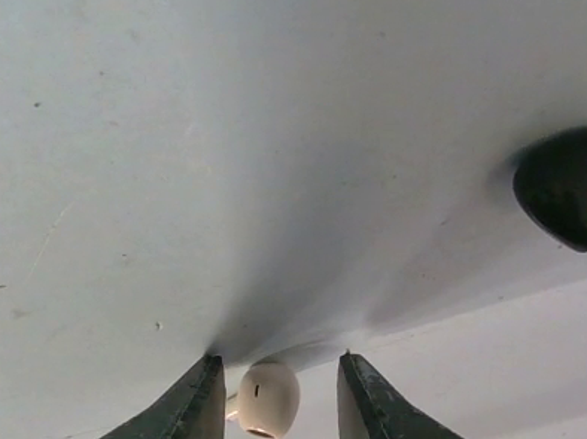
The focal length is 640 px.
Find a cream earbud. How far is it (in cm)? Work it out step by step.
Pixel: (268, 395)
Edge pixels: (250, 433), (286, 365)
Size in the image = sqrt((286 - 250)^2 + (433 - 365)^2) = 77 px
Actual size: about 1.8 cm
Depth = focal length * actual size / size in the image = 640 * 1.8 / 77 = 15.0 cm
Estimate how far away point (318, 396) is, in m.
0.193
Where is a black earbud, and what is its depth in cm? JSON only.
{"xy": [571, 164], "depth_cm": 9.6}
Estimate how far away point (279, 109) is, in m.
0.079
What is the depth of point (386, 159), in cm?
9.4
